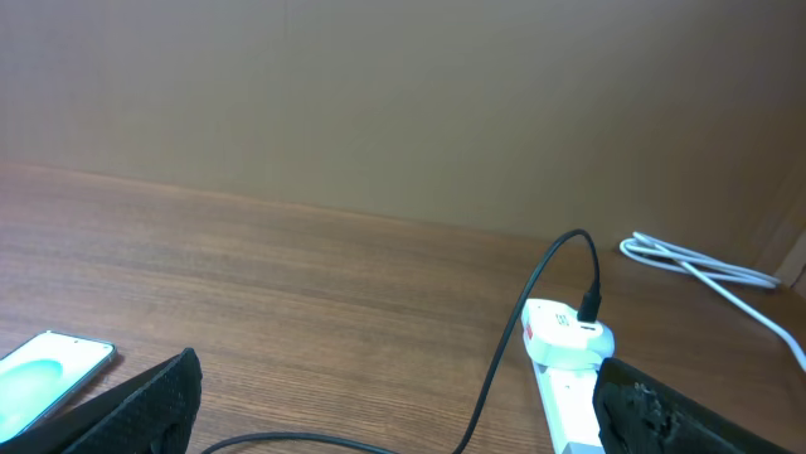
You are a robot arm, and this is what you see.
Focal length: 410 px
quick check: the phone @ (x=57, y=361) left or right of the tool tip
Left, as far as I can tell.

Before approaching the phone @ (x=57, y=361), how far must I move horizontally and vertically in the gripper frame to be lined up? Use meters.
It's 0.255 meters to the left and 0.145 meters down in the gripper's frame.

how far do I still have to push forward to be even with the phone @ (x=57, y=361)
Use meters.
Approximately 0.158 meters.

